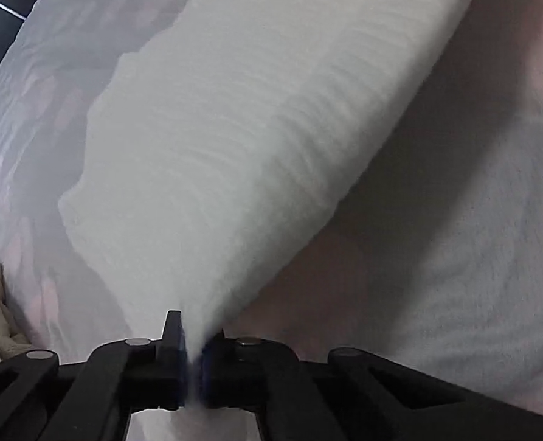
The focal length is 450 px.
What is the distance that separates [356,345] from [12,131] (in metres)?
0.759

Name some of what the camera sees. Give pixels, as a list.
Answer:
- white crinkled garment (284, 83)

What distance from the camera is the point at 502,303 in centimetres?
14.6

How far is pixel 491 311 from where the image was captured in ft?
0.485

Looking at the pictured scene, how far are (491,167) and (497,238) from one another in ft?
0.099

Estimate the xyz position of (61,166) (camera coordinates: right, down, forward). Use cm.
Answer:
(-23.7, -6.2, 47.5)

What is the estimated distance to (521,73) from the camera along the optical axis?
0.560ft

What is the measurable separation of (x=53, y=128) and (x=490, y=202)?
0.546m

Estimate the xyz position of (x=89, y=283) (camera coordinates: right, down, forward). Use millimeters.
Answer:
(-143, 51, 337)

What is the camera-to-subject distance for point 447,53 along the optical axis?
203 mm

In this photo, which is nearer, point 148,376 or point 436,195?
point 148,376

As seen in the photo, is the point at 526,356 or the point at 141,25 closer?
the point at 526,356

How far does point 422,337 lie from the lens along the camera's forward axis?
0.533 feet

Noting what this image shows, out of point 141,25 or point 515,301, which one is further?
point 141,25

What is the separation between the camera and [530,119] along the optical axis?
0.161m

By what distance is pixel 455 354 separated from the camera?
15.1 cm

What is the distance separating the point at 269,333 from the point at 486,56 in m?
0.169

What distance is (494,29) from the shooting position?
0.616 feet
